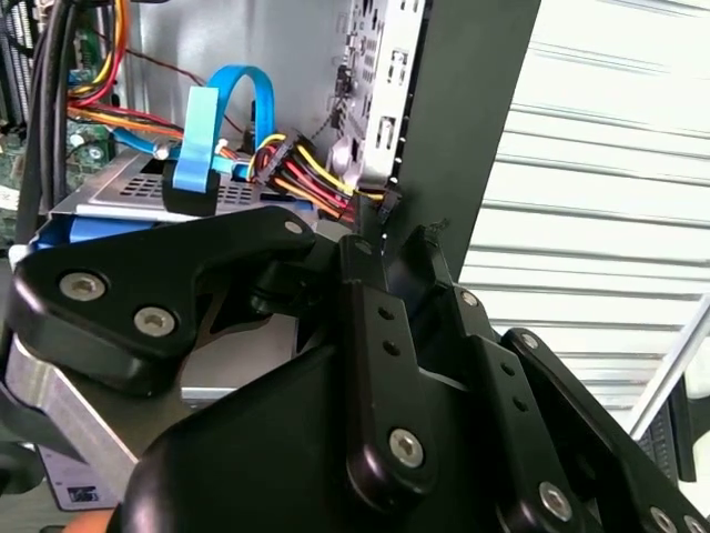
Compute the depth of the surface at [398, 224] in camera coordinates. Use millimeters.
170 mm.

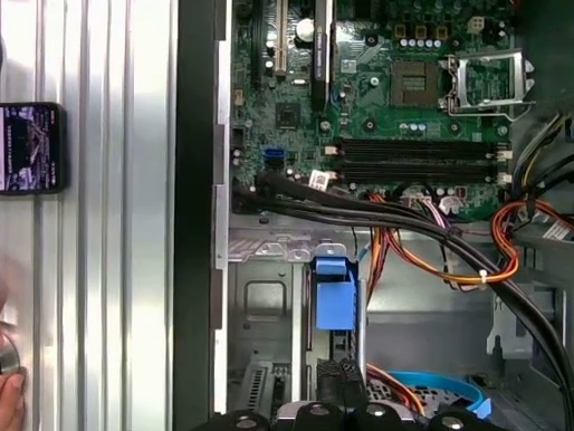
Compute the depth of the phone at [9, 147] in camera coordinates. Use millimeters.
393 mm.

